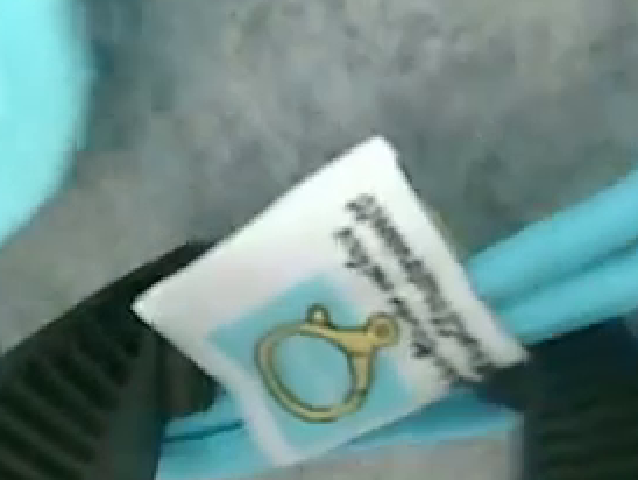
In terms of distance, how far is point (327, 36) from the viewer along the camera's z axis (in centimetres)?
11.1

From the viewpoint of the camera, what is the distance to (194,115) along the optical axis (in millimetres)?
114

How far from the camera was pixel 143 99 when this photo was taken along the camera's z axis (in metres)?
0.113

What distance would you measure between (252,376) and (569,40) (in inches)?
1.95

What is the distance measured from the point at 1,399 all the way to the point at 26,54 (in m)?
0.034

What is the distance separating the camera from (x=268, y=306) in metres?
0.107

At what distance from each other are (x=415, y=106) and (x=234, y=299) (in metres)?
0.029

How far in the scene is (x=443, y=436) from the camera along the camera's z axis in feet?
0.424

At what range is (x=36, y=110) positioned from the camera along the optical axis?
10.8cm

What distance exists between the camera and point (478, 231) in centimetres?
12.3

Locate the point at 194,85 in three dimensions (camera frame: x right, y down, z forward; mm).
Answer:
(-14, -17, 112)

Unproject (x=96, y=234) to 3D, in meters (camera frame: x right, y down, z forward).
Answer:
(-0.025, -0.001, 0.120)

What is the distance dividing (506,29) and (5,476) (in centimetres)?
6.7

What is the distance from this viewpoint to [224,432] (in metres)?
0.124

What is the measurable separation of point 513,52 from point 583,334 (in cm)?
3.1

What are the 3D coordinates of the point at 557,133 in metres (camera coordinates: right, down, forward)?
(0.027, -0.012, 0.118)

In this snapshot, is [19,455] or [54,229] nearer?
[19,455]

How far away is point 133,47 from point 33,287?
0.032m

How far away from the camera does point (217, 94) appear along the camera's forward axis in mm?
113
